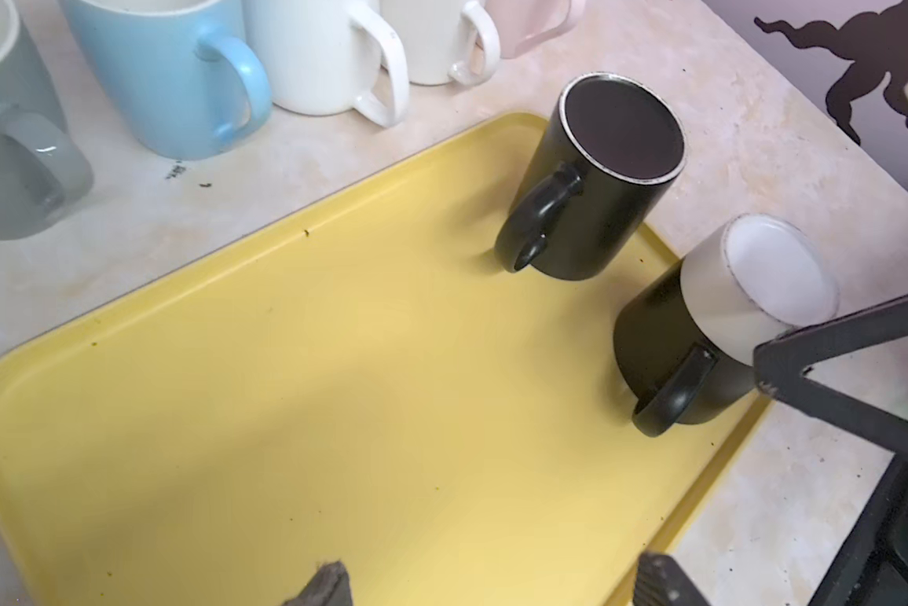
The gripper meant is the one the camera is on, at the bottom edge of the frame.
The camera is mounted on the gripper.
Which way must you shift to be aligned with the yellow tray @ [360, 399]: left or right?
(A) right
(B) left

B

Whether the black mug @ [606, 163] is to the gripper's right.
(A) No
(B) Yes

B

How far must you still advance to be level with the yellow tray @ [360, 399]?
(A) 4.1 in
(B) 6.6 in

B

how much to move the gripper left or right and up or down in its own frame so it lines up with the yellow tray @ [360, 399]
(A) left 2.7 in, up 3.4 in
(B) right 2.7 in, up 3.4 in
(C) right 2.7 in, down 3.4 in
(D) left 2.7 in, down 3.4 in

D

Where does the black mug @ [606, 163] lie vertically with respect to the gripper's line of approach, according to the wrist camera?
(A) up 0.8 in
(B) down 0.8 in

A

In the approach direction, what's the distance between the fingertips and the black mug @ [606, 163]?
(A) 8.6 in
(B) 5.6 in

A

